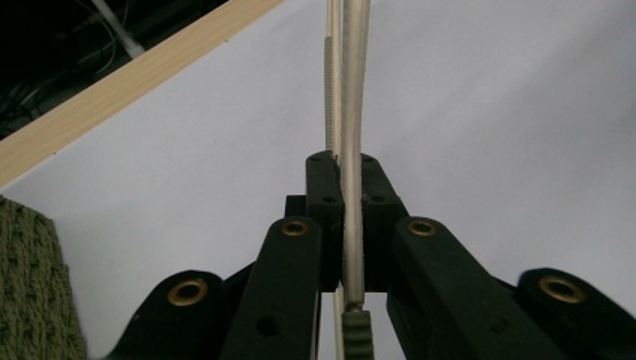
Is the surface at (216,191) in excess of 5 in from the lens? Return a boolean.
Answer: True
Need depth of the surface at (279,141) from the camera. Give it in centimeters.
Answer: 26.5
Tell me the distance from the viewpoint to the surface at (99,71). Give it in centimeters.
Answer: 139.7
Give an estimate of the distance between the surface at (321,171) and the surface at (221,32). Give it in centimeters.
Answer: 34.2
